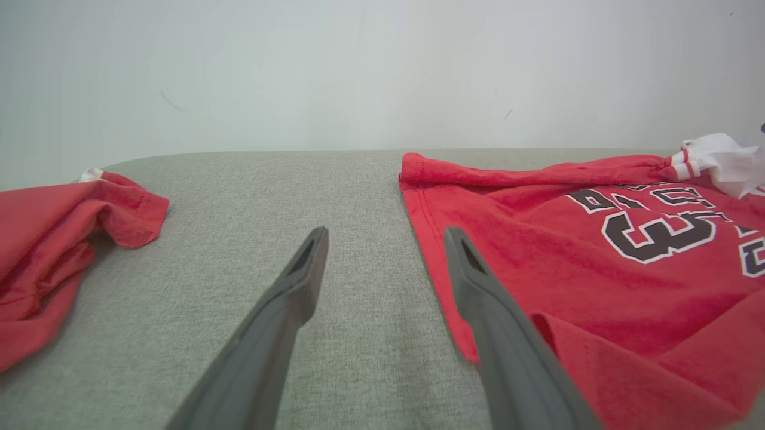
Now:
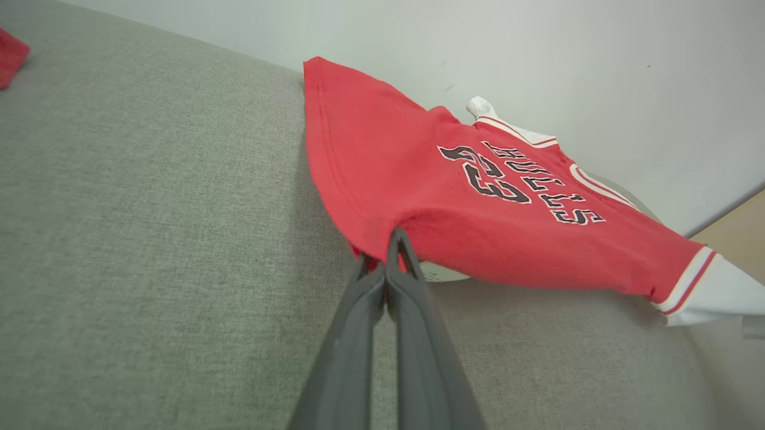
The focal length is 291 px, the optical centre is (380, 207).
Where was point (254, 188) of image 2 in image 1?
[362, 276]
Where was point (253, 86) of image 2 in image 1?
[337, 177]
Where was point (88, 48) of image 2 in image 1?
[208, 186]
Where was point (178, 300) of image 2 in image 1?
[323, 409]
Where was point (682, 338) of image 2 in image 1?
out of view
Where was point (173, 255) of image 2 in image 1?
[309, 361]
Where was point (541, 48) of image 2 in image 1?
[602, 41]
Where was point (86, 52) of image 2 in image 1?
[207, 189]
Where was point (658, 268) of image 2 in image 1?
out of view
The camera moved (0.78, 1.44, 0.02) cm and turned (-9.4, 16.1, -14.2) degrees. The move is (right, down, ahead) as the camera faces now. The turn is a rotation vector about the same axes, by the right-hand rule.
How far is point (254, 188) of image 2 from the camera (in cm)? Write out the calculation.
Same point in image 1: (362, 276)
Lens distortion: small
With the camera's turn undone = (362, 276) rotated by (9.4, -16.1, 14.2) degrees = (267, 213)
Disparity in y = 213 − 188 = 25 px
Pixels from centre = 213 − 207 = 6 px
Depth = (focal length × move down − pixels from centre × move ahead) / disparity = (291 × 1.44 − 6 × 0.02) / 25 = (419.04 − 0.12) / 25 = 418.92 / 25 = 16.8 cm
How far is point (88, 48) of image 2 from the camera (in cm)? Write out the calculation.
Same point in image 1: (208, 186)
Lens distortion: too large to triangulate
Depth ≈ 20.5 cm
